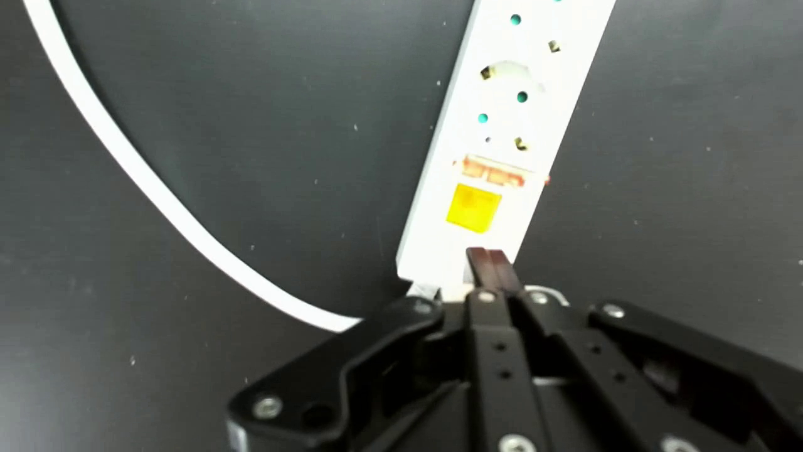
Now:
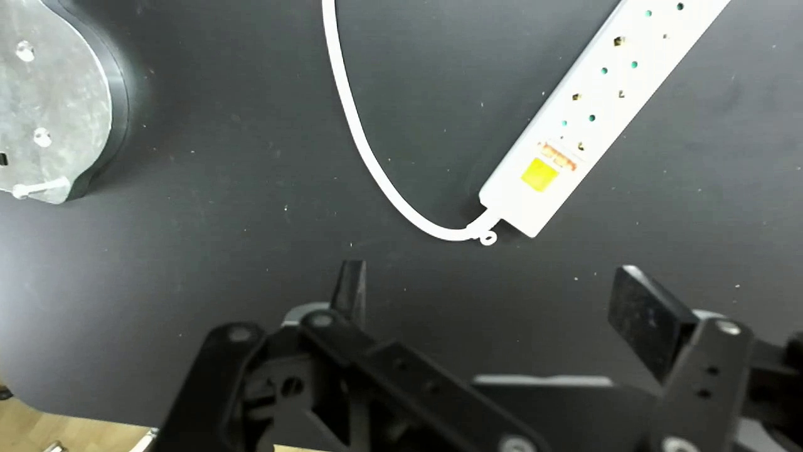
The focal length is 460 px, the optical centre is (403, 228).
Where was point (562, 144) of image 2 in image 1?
[491, 151]
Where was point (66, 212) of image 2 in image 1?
out of view
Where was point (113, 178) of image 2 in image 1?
out of view
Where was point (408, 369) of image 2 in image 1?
on the gripper
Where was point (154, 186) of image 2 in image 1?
out of view
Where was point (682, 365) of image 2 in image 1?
on the gripper
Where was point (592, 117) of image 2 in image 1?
[522, 95]
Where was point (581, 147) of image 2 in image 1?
[521, 145]
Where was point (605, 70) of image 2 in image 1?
[517, 18]
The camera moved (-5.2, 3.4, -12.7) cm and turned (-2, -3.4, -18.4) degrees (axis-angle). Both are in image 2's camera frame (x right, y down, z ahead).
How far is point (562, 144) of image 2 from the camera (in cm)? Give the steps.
In image 1: (491, 151)
Lens distortion: small
Without the rotation = (491, 151) rotated by (2, 3.4, 18.4) degrees = (543, 170)
Parallax in y = 170 − 144 = 26 px
Pixels from centre = 170 − 228 = -58 px
Depth = (focal length × move down − pixels from centre × move ahead) / parallax = (460 × 3.4 − (-58) × (-12.7)) / 26 = (1564 − 736.6) / 26 = 827.4 / 26 = 31.8 cm
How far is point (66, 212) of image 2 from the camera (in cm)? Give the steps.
In image 1: out of view, so can't triangulate
Depth by eye ≈ 44.2 cm
